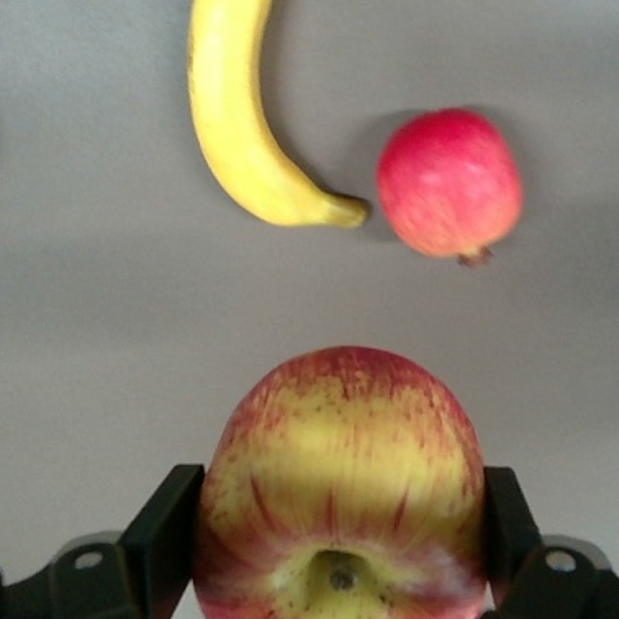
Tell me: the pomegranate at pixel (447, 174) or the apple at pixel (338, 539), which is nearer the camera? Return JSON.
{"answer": "apple"}
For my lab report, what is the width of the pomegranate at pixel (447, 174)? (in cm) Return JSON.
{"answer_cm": 7.3}
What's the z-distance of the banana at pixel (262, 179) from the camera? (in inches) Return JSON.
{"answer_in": 13.6}
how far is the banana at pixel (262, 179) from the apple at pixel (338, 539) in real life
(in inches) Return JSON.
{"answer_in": 9.8}
